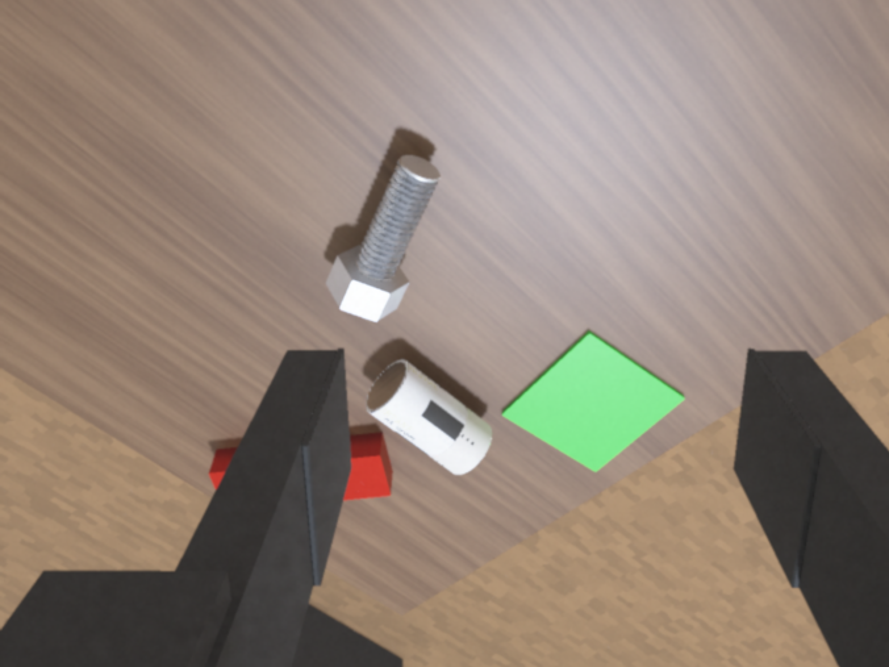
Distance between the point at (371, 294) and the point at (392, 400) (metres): 0.051
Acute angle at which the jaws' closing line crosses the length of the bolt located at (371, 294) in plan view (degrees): 65
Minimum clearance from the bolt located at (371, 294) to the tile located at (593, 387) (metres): 0.073
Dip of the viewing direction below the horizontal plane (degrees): 54
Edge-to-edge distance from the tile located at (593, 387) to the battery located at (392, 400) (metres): 0.007
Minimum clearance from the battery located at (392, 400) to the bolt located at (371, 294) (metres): 0.029
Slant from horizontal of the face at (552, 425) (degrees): 0
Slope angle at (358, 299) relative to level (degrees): 0
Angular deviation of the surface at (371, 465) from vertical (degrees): 90
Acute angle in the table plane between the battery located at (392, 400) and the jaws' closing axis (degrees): 46
